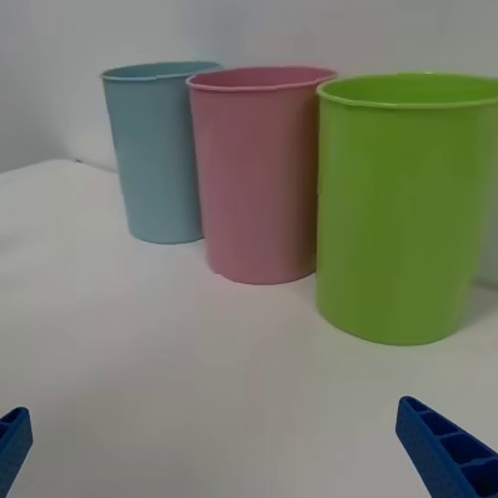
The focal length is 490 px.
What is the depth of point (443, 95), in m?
0.464
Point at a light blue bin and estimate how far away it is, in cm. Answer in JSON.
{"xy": [160, 155], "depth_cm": 62.1}
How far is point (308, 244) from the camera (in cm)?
56.1
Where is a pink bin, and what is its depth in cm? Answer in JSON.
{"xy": [258, 180], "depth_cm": 50.9}
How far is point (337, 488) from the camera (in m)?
0.332
